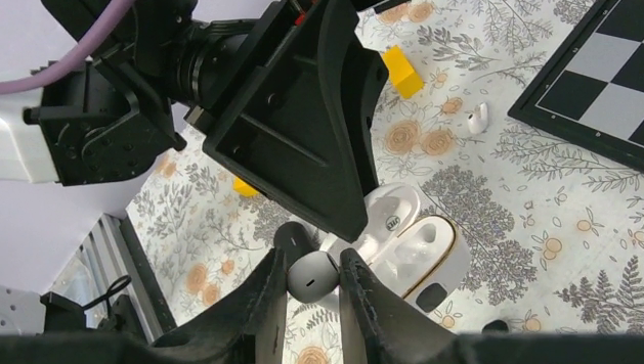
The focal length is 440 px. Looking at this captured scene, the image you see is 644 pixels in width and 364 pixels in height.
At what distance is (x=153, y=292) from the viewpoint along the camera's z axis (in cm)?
59.6

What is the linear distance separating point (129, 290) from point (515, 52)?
0.563m

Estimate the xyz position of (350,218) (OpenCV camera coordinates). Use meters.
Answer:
(0.011, 0.015, 0.176)

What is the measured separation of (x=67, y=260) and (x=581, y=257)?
2.610 feet

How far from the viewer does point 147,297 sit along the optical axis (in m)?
0.598

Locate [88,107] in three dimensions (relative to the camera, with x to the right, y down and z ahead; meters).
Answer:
(-0.146, -0.046, 0.275)

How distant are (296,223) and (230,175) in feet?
0.565

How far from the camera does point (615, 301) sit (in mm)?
284

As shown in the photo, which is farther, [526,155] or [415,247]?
[526,155]

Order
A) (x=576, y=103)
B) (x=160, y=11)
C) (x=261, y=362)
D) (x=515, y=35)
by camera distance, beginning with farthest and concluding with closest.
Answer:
(x=515, y=35), (x=576, y=103), (x=160, y=11), (x=261, y=362)

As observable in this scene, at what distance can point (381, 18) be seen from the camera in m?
0.545

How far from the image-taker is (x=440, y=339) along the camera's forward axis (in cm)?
7.2

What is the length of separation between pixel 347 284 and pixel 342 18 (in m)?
0.151

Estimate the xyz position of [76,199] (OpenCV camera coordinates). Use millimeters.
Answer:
(-415, 30, 736)

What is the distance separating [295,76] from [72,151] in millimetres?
163

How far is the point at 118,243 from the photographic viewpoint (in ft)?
2.299

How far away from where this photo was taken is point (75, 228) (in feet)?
2.490

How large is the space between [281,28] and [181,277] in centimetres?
42.4

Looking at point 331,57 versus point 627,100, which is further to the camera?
point 627,100

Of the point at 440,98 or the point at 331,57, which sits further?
the point at 440,98

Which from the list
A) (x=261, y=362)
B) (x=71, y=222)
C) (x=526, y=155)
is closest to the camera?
(x=261, y=362)

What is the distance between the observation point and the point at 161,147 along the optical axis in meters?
0.287

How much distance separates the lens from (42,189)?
0.699 metres
